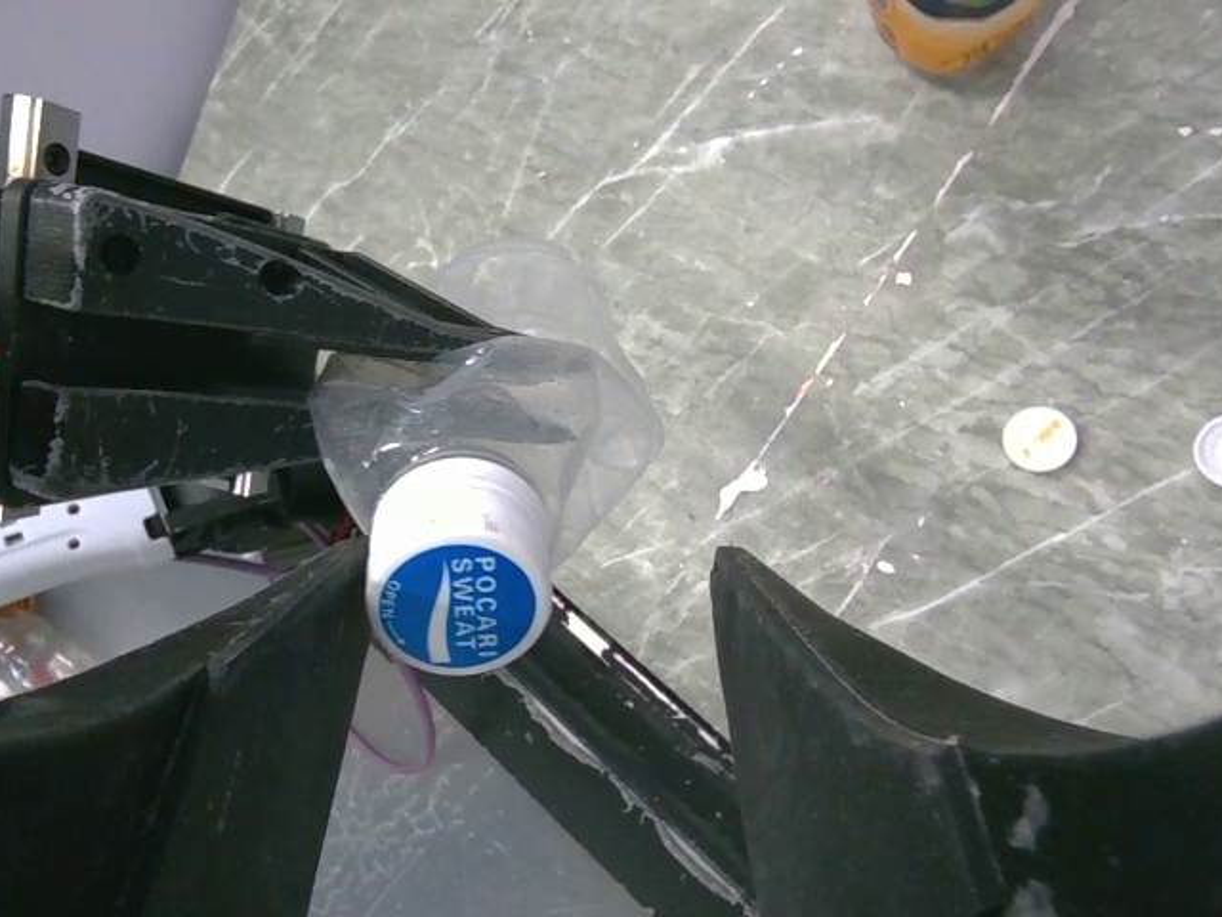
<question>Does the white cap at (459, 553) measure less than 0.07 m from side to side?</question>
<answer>Yes</answer>
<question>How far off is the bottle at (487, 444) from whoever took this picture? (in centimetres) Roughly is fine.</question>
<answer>About 16 cm</answer>
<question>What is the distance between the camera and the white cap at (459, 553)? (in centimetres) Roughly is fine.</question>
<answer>About 13 cm</answer>
